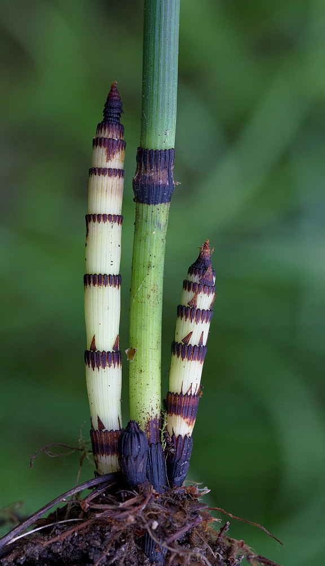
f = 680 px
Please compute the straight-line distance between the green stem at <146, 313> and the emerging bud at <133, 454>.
around 2.8 centimetres

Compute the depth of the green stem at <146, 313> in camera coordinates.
around 13.7 centimetres

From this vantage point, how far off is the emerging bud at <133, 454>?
around 12.7 centimetres

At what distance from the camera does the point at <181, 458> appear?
around 13.8 centimetres

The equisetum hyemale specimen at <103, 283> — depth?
around 13.5 centimetres

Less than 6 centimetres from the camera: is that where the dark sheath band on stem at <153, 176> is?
nope

